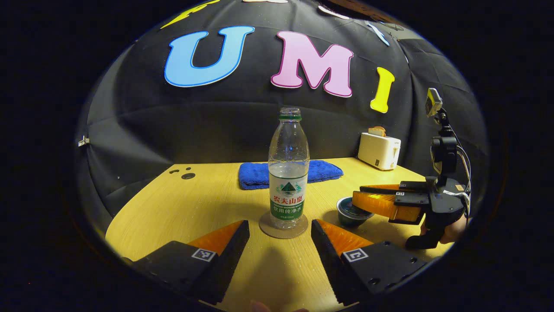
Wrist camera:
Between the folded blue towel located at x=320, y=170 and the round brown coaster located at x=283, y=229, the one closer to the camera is the round brown coaster.
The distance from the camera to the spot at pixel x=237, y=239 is 107 mm.
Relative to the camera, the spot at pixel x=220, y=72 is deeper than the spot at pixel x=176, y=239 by 171 mm.
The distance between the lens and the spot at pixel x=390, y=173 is 503 mm.
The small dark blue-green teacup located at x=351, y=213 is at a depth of 209 mm.
